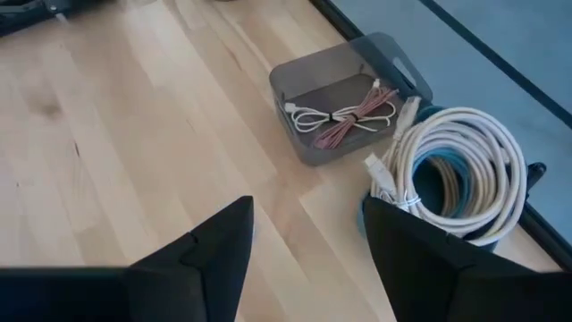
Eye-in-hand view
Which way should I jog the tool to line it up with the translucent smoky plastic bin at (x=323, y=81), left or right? right
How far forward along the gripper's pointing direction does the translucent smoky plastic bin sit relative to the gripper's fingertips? 40.4 cm
